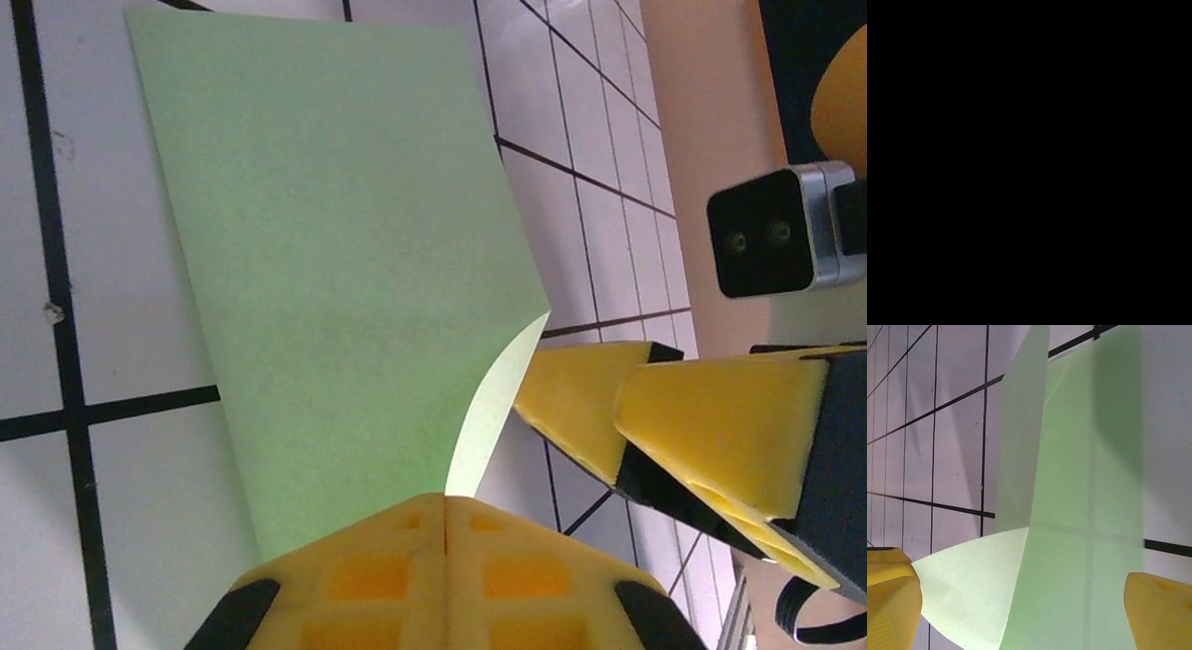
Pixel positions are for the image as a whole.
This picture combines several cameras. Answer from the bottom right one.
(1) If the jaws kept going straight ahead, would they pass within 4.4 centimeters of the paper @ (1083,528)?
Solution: yes
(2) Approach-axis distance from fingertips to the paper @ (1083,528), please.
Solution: 0.05 meters
